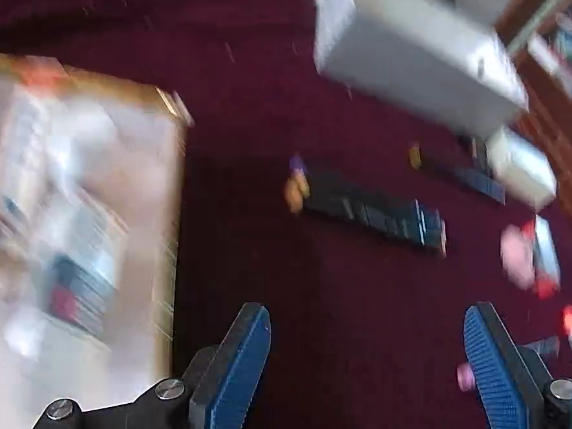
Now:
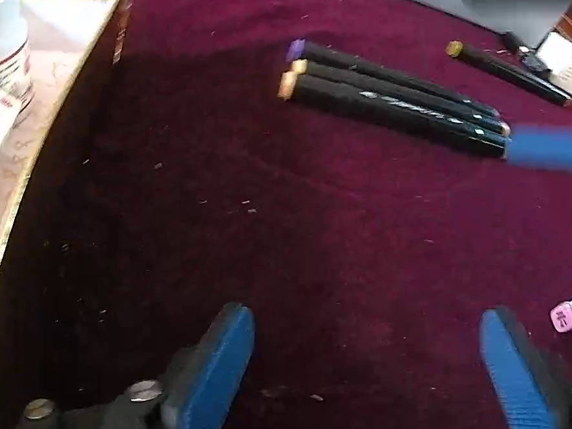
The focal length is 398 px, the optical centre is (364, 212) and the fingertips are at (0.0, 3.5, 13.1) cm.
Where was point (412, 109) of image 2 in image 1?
[385, 221]
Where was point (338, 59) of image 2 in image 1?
[330, 174]
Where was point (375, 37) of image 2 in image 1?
[358, 147]
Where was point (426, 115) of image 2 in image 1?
[396, 225]
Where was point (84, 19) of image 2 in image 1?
[151, 134]
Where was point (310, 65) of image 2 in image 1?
[315, 187]
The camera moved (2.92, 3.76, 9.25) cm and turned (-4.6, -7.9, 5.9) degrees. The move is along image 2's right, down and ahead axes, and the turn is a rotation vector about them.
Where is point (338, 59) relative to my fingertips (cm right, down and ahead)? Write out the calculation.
Same point in image 1: (330, 174)
Lens distortion: too large to triangulate
Estimated depth ≈ 20.6 cm
Right of the camera ≈ -1.4 cm
Down from the camera ≈ -8.4 cm
From the fingertips = (right, down, depth) − fingertips = (-1.4, -8.4, 20.6) − (0.0, 3.5, 13.1) = (-1.4, -11.9, 7.5) cm
Between the fingers? no
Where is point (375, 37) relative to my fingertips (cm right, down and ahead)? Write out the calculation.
Same point in image 1: (358, 147)
Lens distortion: too large to triangulate
Estimated depth ≈ 28.1 cm
Right of the camera ≈ 0.9 cm
Down from the camera ≈ -13.2 cm
From the fingertips = (right, down, depth) − fingertips = (0.9, -13.2, 28.1) − (0.0, 3.5, 13.1) = (0.9, -16.7, 15.0) cm
Between the fingers? no
